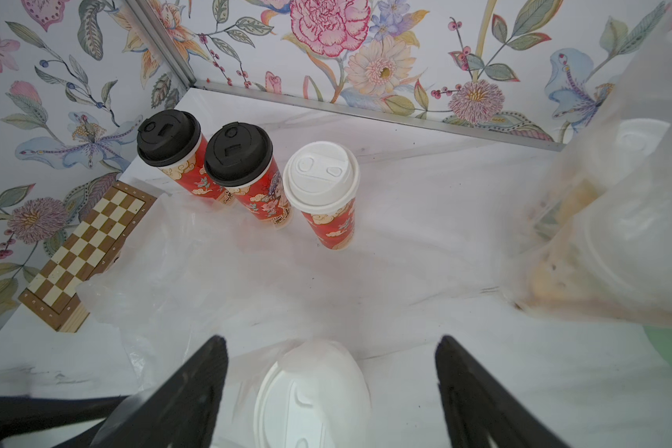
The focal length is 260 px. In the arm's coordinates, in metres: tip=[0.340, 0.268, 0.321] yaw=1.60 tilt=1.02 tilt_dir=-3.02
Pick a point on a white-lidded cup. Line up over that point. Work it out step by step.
White-lidded cup: pixel (321, 172)
Going straight down, the gripper lands at: (355, 365)
Error right in the picture ≈ -0.029 m
Error up in the picture ≈ 0.172 m
Picture right, in the arm's axes = (cos(yaw), sin(yaw)) = (cos(1.60), sin(1.60)) = (-0.029, 1.000)
Picture up, in the arm's axes = (-sin(yaw), cos(yaw)) = (-1.000, -0.029)
Move = error right * picture right + error up * picture up = -0.029 * (-0.029, 1.000) + 0.172 * (-1.000, -0.029) = (-0.171, -0.034) m
Target = tip + move = (0.340, 0.268) + (-0.171, -0.034) = (0.169, 0.234) m
Distance to move = sqrt((-0.171)^2 + (-0.034)^2) = 0.174 m
Lined up before the move (within 0.02 m)? 0.174 >= 0.02, so no
